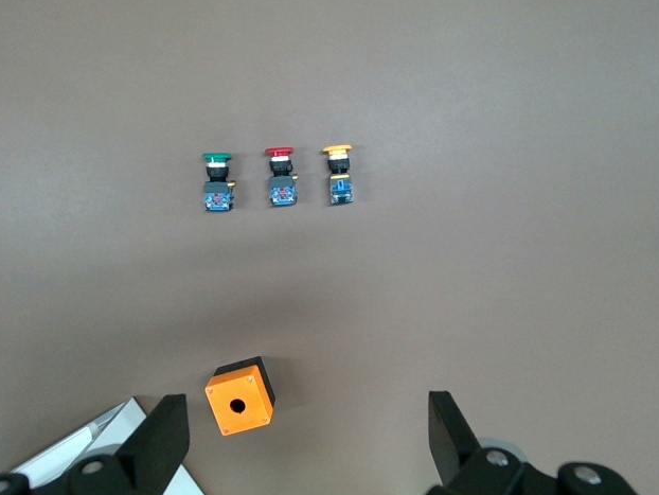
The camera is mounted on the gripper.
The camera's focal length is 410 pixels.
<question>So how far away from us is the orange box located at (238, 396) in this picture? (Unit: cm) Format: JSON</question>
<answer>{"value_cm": 57.0}</answer>
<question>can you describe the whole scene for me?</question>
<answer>three small button-like parts with green, red and yellow tops lie in a row on a plain grey-beige surface, each with a blue body. below them is an orange and black box with a dark round hole in its face, next to a white object at the lower left. black gripper fingers poke in from the bottom corners.</answer>
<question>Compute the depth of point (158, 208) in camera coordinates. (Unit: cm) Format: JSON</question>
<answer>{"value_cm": 58.8}</answer>
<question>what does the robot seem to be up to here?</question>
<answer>it looks like the gripper is hovering over a plain surface, maybe about to press a button or pick something up.</answer>
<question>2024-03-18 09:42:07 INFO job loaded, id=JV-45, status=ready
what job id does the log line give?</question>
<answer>JV-45</answer>
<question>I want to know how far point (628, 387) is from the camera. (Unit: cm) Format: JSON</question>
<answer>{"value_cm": 62.2}</answer>
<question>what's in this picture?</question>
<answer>a view past black gripper fingers of three small parts with coloured tops, an orange box with a hole and part of a white object on a plain grey-beige surface.</answer>
